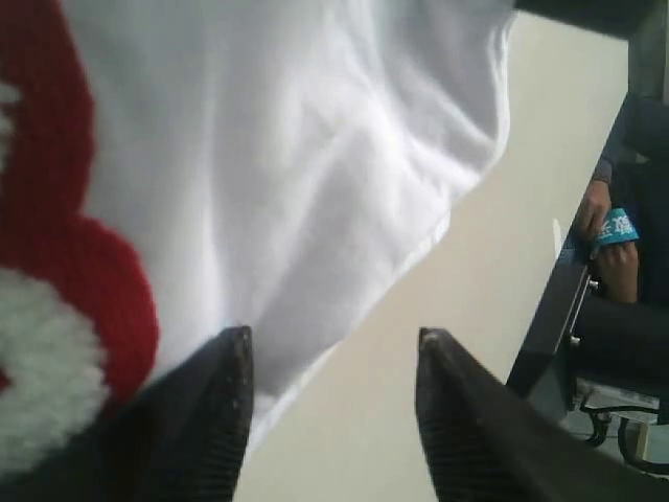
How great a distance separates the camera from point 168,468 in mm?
69

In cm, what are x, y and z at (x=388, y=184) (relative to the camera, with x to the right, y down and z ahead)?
(1.8, -1.4, 16.9)

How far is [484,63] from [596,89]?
40.3 centimetres

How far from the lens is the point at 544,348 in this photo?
39.2 cm

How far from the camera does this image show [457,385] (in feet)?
0.31

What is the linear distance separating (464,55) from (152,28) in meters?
0.14

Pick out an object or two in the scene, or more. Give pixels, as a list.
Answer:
- logo [63,263]

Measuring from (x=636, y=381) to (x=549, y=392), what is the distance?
6.4 cm

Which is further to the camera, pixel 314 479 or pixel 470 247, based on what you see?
pixel 470 247

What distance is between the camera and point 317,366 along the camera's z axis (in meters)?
0.18

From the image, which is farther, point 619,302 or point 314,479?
point 619,302

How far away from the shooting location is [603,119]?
58.5 cm

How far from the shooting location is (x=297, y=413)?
0.18 meters

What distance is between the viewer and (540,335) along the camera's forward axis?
402 millimetres

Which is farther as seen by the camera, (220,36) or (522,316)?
(522,316)

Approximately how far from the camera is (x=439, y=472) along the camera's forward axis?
0.11 meters

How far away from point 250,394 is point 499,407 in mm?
62

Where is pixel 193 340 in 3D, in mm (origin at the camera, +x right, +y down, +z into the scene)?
(-29, 24, 108)
